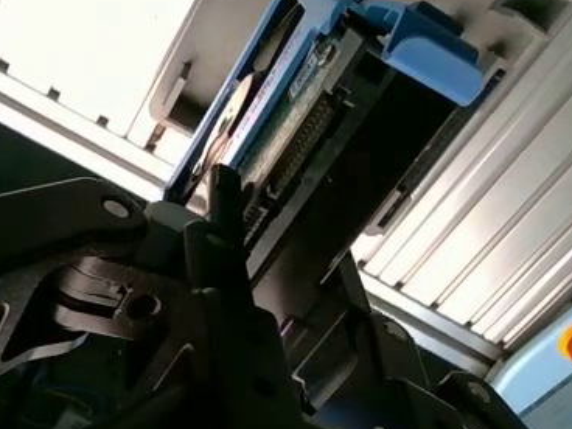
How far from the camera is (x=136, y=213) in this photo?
0.368 ft

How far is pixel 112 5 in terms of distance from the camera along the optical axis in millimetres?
424

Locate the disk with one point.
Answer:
[302,112]

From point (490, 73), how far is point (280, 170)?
1.103 feet

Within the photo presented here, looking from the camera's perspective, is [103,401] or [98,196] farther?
[103,401]

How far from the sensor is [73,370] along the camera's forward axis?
5.150 ft

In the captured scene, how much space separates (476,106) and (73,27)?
11.05 inches

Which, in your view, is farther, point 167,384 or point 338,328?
point 338,328

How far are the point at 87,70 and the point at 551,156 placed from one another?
13.89 inches

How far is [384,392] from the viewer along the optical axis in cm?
10.5

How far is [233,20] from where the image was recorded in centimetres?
42.7

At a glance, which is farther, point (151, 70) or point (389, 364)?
point (151, 70)

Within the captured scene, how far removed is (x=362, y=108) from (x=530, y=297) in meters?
0.478

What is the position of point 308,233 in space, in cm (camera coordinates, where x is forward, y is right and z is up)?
(13.2, 0.5, -0.4)

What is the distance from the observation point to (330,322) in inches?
5.31

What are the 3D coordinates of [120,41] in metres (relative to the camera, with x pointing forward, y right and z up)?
(0.434, -0.117, 0.121)

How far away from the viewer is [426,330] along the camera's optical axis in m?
0.562

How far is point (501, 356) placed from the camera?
580 mm
